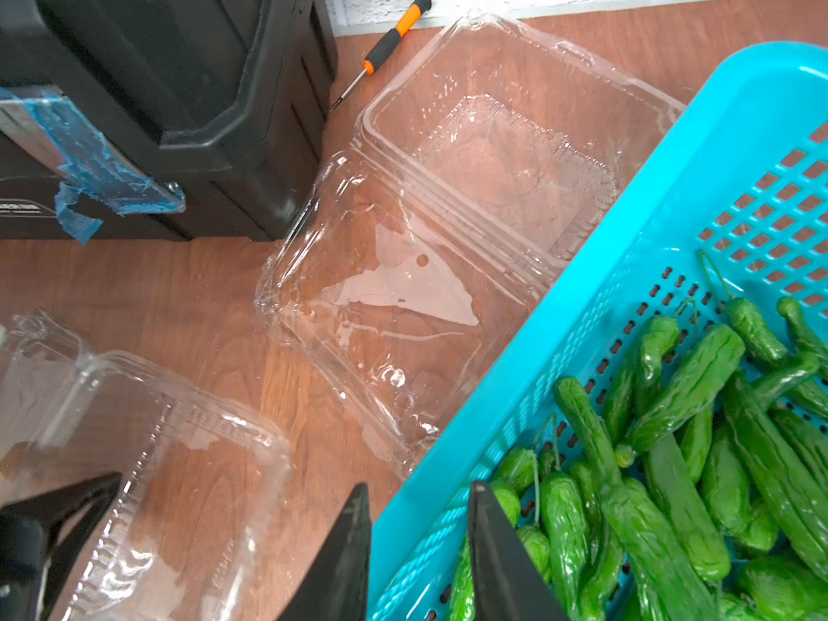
Prompt: The large black toolbox at x=130, y=107 is the target. How far do I shift sideways and vertically to align (inches)? Answer in JSON. Positive means right and down.
Response: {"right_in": -4.9, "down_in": -3.7}

Prompt: how much distance between gripper fingers and the teal basket at x=803, y=107
Use inches. Answer in JSON.
Response: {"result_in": 8.7}

Prompt: Before grasping the orange-handled screwdriver at x=389, y=42, what lateral and vertical alignment move is needed (inches)? Answer in JSON. Count right and down as positive.
Response: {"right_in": -1.5, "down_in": -5.8}

Prompt: What's the distance from my viewpoint to the orange-handled screwdriver at x=389, y=42 (inches)? Answer in JSON.
Response: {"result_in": 12.3}

